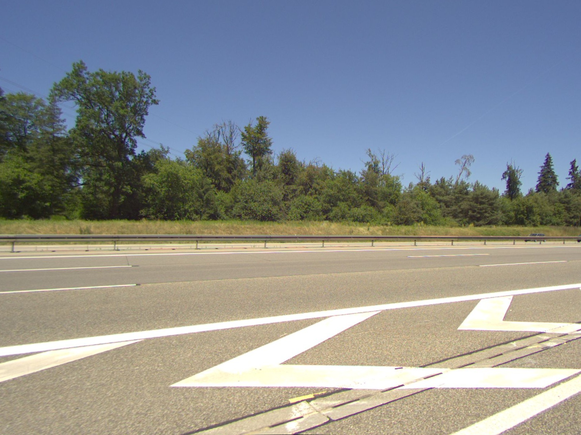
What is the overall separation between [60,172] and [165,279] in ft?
179

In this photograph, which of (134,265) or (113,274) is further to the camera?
(134,265)

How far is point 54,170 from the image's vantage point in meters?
54.2

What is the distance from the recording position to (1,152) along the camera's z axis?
201 ft

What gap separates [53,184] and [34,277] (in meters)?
54.2

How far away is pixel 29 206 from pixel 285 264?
5240 centimetres

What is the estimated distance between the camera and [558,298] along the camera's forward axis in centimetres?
691

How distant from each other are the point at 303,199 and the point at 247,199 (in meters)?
16.5

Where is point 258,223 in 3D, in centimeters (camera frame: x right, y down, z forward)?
(-441, 77, 4914)

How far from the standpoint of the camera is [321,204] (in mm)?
77214

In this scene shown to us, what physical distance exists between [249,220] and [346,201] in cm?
3438

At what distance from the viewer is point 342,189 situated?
78439 mm

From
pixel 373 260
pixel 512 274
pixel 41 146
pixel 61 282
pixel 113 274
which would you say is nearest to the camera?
pixel 61 282

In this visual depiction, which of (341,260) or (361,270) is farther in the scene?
(341,260)

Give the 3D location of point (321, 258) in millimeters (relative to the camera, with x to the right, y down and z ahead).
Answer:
(1188, 1519, 13871)

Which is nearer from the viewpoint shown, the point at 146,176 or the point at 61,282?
the point at 61,282

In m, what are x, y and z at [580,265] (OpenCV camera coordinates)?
(9.99, 1.61, 12.17)

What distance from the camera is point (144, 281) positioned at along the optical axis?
8.32 meters

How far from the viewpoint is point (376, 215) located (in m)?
75.1

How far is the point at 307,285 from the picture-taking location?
8.04 meters

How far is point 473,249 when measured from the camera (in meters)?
18.5

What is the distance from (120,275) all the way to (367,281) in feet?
20.5

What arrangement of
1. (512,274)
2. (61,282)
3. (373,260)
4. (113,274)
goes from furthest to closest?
(373,260) > (512,274) > (113,274) > (61,282)
